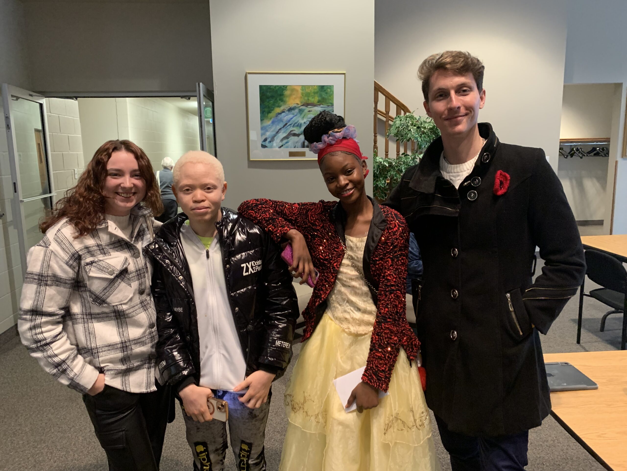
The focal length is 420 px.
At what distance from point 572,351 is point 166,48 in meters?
4.66

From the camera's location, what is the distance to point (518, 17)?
5273 millimetres

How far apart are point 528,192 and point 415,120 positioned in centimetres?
329

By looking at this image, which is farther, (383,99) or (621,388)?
(383,99)

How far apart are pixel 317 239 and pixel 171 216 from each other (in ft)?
13.9

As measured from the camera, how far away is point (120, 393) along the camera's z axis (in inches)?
51.3

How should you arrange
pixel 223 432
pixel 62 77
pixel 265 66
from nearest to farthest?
pixel 223 432 < pixel 265 66 < pixel 62 77

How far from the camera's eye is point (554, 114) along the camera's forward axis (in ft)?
17.8

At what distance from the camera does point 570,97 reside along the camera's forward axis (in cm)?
738

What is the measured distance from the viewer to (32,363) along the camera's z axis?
3.26m

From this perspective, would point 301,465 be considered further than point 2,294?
No

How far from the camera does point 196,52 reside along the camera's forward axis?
174 inches

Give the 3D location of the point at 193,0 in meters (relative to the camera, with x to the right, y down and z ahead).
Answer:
(-1.24, -2.42, 4.34)

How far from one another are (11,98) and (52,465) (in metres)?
3.04

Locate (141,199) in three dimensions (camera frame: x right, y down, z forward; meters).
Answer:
(-0.56, -0.12, 1.37)

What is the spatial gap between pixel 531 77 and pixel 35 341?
5.94 meters

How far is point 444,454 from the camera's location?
2135mm

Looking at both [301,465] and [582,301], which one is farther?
[582,301]

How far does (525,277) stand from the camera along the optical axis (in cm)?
119

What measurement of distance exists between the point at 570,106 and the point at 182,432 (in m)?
8.01

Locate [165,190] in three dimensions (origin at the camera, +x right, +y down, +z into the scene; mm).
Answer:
(-1830, -548, 5195)

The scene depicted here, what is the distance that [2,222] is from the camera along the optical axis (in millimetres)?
3695

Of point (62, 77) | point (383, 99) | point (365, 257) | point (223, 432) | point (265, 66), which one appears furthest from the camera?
point (383, 99)
